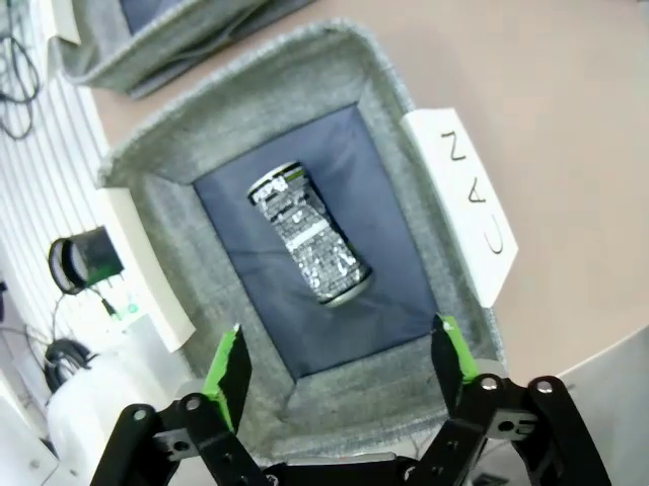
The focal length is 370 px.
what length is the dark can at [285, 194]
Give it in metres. Approximately 0.115 m.
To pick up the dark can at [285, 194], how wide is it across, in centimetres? Approximately 4.1 cm.
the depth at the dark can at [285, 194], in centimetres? Approximately 27.4 cm.
